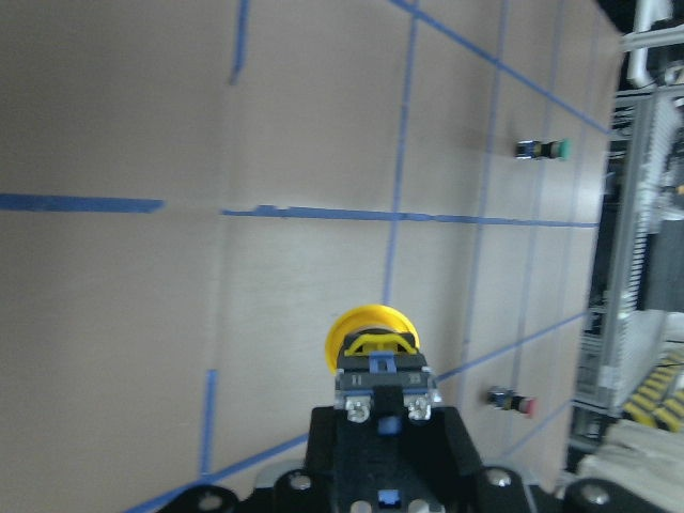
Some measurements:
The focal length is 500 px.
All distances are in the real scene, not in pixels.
The distance from the spot at [601, 26] to the spot at [564, 245] is 50.7 centimetres.
Between the spot at [184, 237] and the spot at [19, 86], the distance is 14.6 centimetres.
The Euclidean distance from the spot at [210, 130] to the spot at [176, 267] measures 11.2 centimetres.
